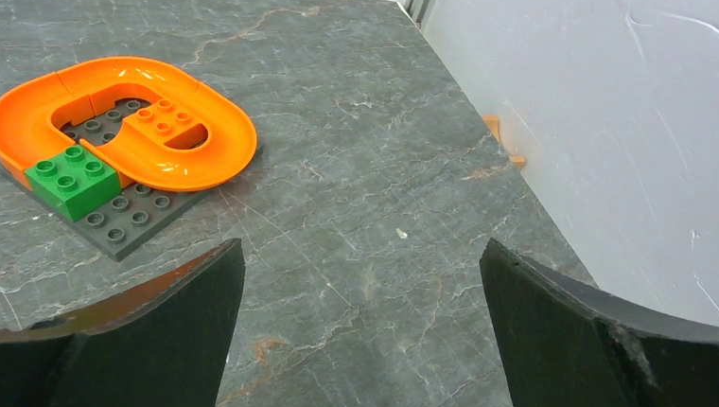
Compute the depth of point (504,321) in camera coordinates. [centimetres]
about 12.2 centimetres
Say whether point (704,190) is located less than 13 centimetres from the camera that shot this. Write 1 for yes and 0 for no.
0
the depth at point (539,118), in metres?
about 0.421 metres
